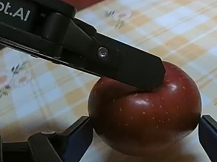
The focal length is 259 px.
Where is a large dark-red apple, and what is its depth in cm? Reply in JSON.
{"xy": [147, 114], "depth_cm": 11.9}
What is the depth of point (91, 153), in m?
0.195
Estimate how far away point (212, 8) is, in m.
0.357
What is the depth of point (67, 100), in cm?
25.2
